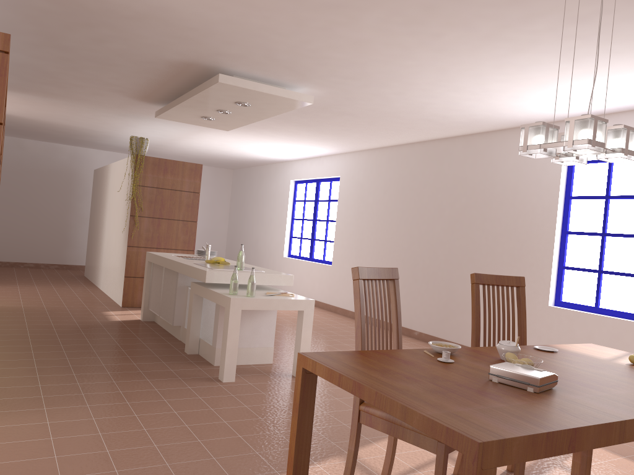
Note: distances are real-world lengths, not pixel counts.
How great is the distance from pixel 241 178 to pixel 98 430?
9608 millimetres

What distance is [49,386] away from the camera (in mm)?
3689

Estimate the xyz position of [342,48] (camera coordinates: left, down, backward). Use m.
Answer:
(-0.18, -1.32, -3.84)

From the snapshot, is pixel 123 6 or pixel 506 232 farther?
pixel 506 232

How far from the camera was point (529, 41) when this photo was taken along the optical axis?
3389 mm

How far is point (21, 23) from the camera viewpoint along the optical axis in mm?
3940

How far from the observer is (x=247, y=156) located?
33.4 feet

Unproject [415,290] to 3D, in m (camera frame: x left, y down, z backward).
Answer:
(-1.24, 0.67, -6.95)

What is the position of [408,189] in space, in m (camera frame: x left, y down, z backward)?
(-1.20, -0.63, -7.23)

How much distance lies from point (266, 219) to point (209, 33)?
7267 millimetres

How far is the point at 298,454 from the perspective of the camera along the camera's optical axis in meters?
2.03

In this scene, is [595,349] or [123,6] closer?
[595,349]

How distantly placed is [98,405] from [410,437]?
2.14 m

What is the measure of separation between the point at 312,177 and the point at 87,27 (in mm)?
5797

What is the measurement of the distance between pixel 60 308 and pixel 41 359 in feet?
8.28

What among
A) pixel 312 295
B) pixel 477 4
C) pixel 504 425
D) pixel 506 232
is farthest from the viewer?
pixel 312 295

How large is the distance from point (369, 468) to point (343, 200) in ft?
19.7

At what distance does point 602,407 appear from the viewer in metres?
1.69

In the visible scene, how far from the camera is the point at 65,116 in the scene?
25.2ft

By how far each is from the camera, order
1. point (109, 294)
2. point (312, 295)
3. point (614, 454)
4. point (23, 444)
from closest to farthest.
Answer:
1. point (23, 444)
2. point (614, 454)
3. point (109, 294)
4. point (312, 295)

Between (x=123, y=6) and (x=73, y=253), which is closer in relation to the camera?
(x=123, y=6)

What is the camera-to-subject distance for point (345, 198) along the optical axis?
28.0 ft

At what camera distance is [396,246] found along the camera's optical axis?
24.1 feet
